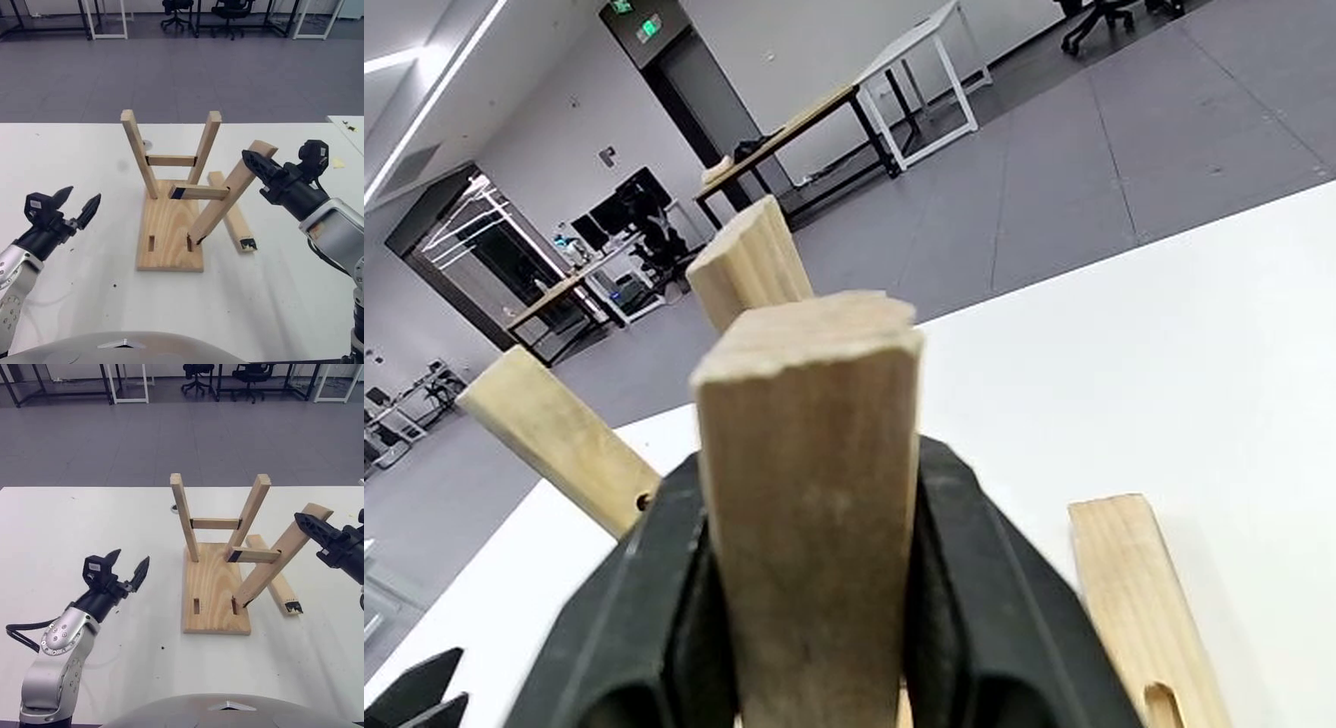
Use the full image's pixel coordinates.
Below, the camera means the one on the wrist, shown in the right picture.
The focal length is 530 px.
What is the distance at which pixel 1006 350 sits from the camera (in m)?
0.41

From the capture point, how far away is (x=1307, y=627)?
0.631 feet

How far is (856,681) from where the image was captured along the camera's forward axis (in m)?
0.07

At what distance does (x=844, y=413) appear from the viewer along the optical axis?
5.6 cm

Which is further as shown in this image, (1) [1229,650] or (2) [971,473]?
(1) [1229,650]

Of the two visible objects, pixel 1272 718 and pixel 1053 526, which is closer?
pixel 1272 718

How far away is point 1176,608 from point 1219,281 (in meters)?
0.23

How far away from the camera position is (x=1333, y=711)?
17.1cm

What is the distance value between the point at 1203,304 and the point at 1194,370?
58mm

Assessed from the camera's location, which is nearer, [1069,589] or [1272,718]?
[1069,589]

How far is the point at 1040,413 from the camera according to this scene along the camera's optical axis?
1.149 ft

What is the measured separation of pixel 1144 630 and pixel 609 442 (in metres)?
0.25

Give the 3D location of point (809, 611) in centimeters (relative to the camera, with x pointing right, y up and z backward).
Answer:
(-0.5, -3.0, -6.4)

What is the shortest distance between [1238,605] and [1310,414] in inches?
4.10

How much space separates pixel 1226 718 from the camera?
177 mm

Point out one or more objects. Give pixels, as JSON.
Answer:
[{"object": "green sign", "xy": [645, 28]}]

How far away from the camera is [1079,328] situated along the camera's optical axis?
38.7 cm

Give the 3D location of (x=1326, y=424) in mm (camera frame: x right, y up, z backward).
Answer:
(217, -28, -244)
